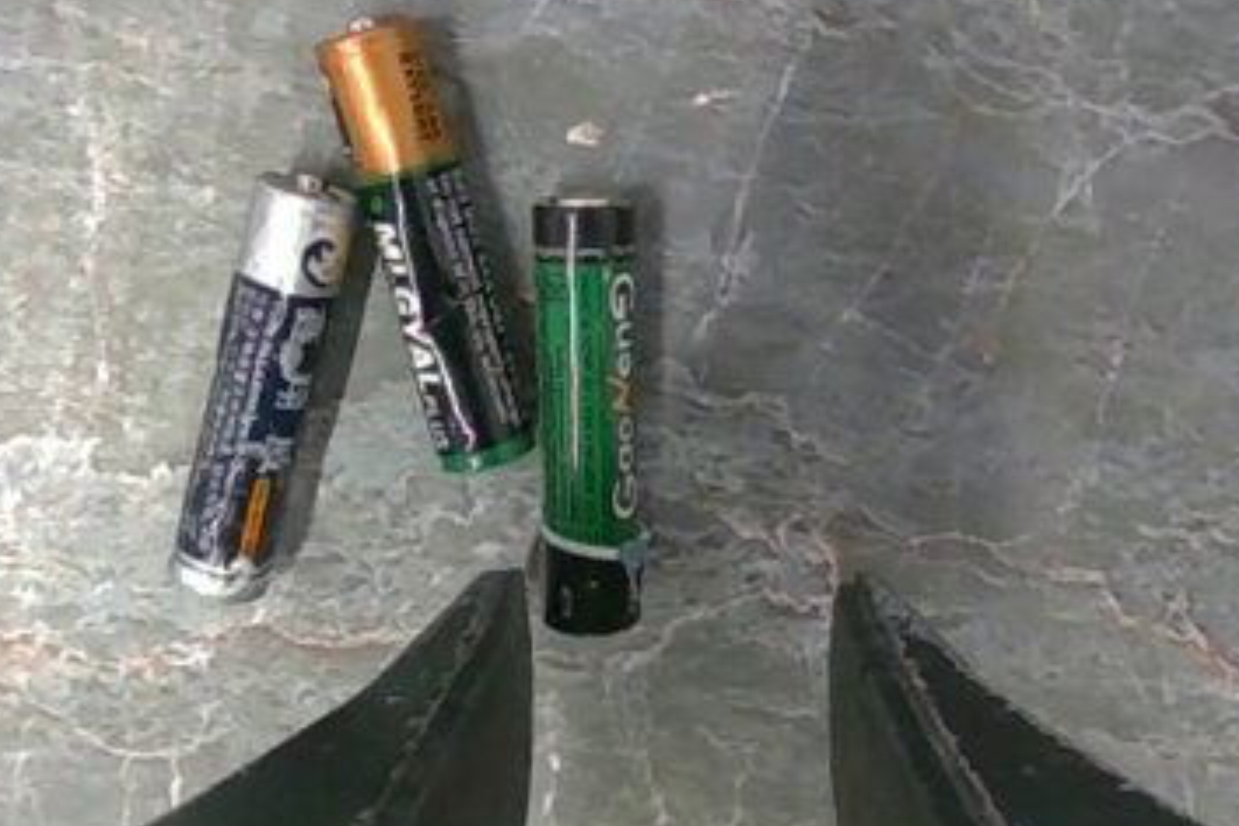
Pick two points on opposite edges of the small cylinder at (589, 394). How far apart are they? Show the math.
Physical size ≈ 4.2 cm
Edges: (586, 197), (594, 634)
Apparent size = sqrt((594 - 586)^2 + (634 - 197)^2) = 437 px
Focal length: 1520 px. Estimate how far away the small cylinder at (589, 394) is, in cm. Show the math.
Distance from the camera = focal length * physical size / apparent size = 1520 * 4.2 / 437 = 14.6 cm
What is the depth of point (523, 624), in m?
0.134
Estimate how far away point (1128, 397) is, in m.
0.153
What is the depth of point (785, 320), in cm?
15.0
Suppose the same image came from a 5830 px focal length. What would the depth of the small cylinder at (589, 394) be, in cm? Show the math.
Distance from the camera = focal length * physical size / apparent size = 5830 * 4.2 / 437 = 56.0 cm
